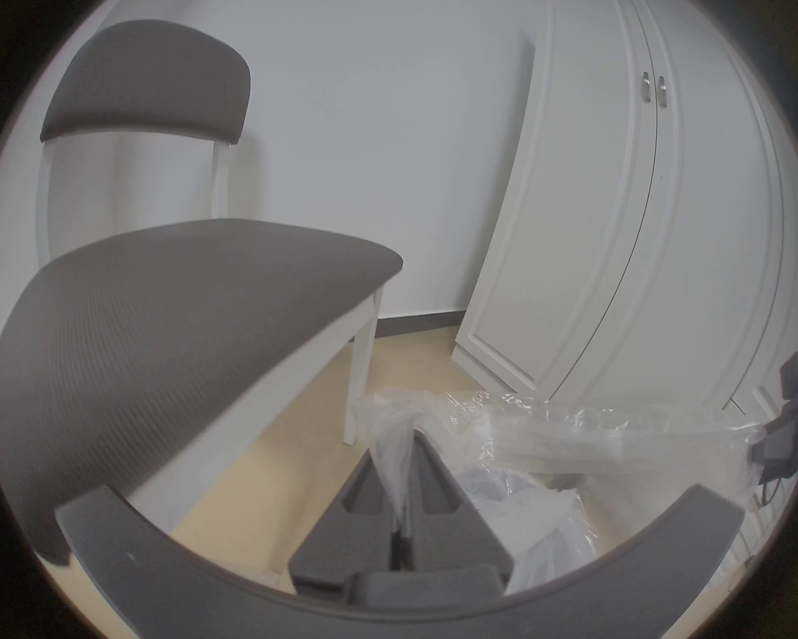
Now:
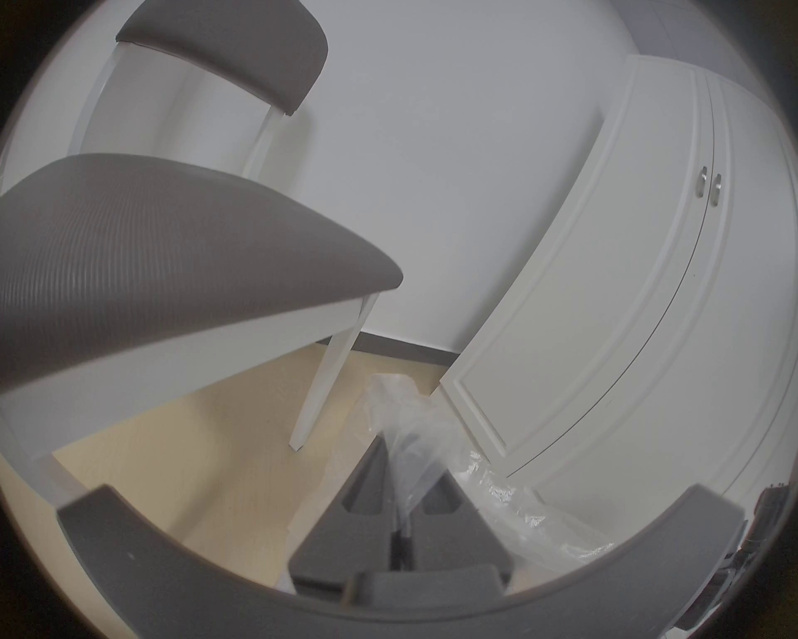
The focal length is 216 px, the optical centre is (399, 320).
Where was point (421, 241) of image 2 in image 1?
[398, 217]
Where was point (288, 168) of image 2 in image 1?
[251, 192]
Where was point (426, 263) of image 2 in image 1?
[409, 236]
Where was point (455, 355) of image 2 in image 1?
[462, 312]
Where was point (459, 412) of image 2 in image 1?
[483, 363]
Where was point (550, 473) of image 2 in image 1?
[581, 393]
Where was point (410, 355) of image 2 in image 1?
[421, 325]
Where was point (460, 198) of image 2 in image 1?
[421, 164]
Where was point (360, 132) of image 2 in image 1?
[307, 134]
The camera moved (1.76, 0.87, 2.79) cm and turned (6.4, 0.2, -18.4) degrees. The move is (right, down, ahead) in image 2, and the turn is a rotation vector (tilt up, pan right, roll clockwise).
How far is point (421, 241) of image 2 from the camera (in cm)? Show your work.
Same point in image 1: (398, 217)
Lens distortion: small
Corrected for the turn = (398, 217) rotated by (-6.4, -0.2, 18.4) degrees = (425, 249)
Shift in y = 249 - 241 = 8 px, too small to triangulate
Depth ≈ 67.1 cm
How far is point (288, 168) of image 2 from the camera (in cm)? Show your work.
Same point in image 1: (251, 192)
Lens distortion: too large to triangulate
Depth ≈ 42.5 cm
